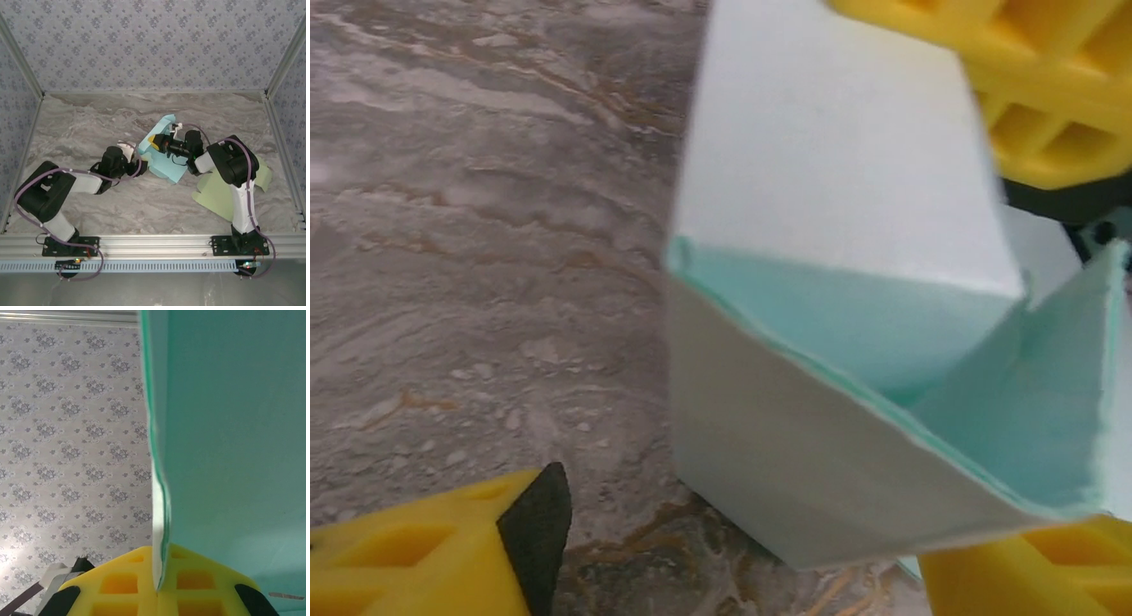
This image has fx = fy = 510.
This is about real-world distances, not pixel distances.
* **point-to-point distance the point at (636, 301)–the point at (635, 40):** 138 mm
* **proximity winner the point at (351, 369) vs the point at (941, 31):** the point at (941, 31)
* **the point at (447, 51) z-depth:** 196 mm
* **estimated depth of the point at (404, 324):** 139 mm
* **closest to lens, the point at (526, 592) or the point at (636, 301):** the point at (526, 592)
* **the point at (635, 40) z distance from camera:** 228 mm
